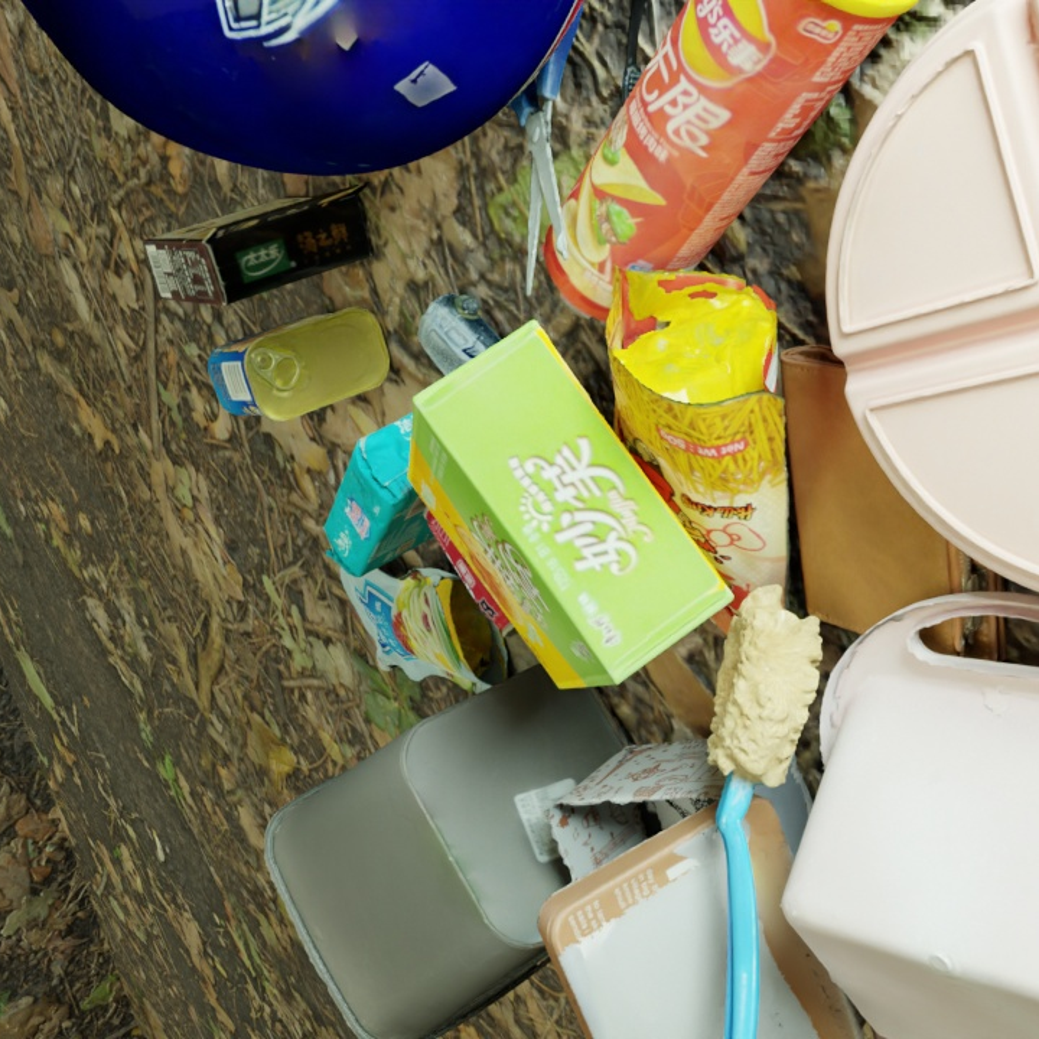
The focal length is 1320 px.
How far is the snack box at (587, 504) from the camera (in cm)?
67.8
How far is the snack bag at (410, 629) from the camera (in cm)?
100.2
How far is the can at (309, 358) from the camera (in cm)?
91.4
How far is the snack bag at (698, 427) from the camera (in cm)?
63.5
